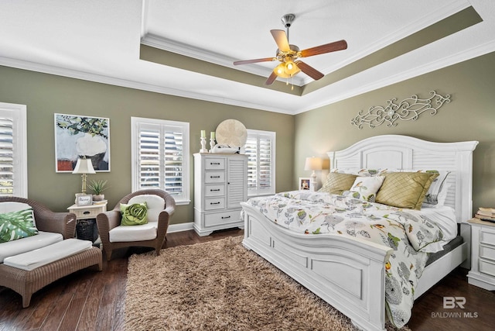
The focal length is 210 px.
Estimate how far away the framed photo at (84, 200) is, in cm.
308.4
